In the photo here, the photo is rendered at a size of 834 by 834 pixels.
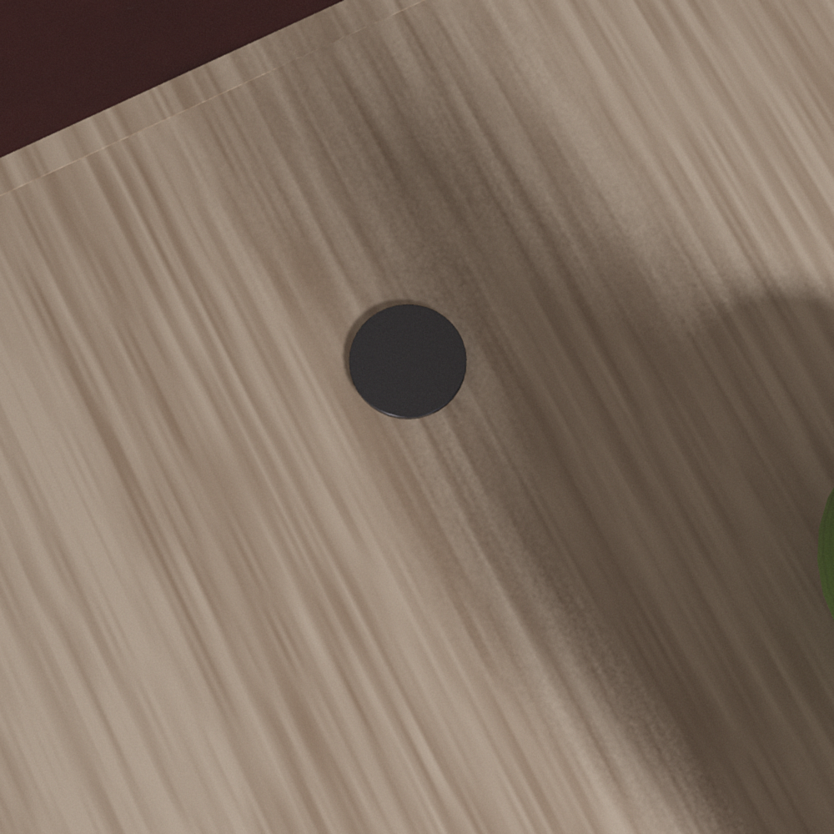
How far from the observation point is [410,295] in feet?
1.247

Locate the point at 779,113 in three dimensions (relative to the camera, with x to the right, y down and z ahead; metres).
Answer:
(0.081, -0.068, 0.391)

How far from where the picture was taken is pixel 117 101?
108.5 centimetres

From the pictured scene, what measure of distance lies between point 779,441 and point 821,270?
40 mm

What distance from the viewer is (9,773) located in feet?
1.166

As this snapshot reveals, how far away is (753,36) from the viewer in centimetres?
39.5

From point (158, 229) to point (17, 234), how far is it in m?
0.031

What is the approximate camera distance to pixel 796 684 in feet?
1.181

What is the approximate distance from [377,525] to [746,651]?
81mm

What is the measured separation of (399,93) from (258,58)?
3.3 centimetres

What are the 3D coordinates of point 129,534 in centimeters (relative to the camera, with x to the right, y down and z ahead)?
(-6.0, 2.5, 36.7)

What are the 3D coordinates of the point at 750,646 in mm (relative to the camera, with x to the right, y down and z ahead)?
(69, 48, 362)

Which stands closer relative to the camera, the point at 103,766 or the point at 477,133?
the point at 103,766

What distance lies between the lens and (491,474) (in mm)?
370

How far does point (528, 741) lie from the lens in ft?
1.172

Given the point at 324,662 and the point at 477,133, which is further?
the point at 477,133

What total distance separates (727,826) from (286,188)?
16.5cm

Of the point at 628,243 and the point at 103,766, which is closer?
the point at 103,766

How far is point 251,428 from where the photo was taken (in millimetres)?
373

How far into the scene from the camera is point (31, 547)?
367 mm

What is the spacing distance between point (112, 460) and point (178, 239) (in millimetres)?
51
